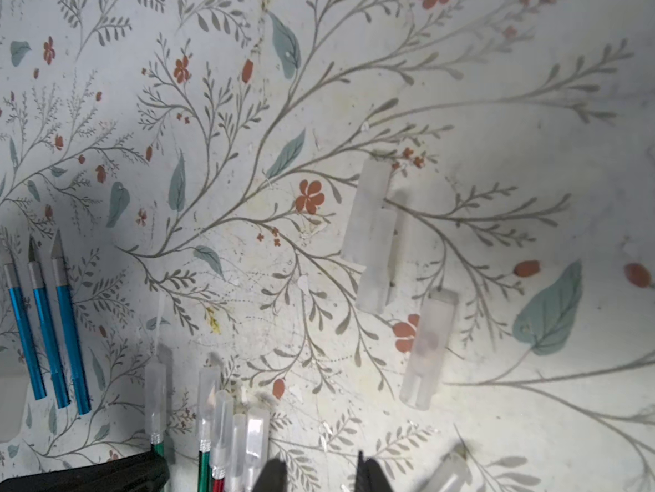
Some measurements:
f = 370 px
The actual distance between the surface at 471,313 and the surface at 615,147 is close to 68 millimeters.
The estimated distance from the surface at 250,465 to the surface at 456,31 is 210 millimeters.
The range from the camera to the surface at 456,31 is 142 millimeters.
